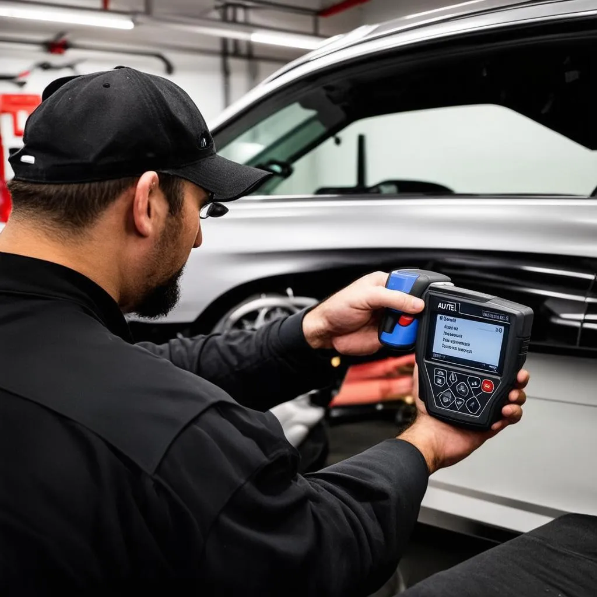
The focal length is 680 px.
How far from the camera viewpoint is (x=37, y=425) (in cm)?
69

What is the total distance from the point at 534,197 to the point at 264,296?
3.19 feet

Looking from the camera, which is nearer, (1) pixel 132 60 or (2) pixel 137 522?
(2) pixel 137 522

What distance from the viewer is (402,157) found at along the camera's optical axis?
727cm

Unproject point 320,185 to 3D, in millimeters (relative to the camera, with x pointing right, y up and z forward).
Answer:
(209, 1058, 6312)

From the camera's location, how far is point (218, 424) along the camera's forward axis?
2.42 ft

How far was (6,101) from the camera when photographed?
6.43m

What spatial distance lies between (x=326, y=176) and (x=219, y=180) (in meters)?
5.72

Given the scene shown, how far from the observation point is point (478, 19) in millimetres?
1681

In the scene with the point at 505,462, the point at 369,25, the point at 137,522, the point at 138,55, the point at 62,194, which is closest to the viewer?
the point at 137,522

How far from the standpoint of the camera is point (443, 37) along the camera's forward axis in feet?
5.70

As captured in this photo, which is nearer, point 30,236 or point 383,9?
point 30,236

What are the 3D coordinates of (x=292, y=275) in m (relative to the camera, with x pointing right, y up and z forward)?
(-0.02, 0.07, 2.10)

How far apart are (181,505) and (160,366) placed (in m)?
0.17

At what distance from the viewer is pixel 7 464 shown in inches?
27.3

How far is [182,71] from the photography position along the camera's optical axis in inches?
305

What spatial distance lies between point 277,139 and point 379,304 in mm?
1447

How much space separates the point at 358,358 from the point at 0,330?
0.89 m

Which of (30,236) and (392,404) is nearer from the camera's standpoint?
(30,236)

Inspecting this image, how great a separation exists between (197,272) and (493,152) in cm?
342

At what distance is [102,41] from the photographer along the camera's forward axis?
7.13 meters

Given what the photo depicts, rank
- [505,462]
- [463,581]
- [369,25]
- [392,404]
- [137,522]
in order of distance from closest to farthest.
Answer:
[137,522] < [463,581] < [505,462] < [369,25] < [392,404]

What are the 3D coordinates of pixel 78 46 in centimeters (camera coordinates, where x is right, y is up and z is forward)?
(-226, 259, 695)
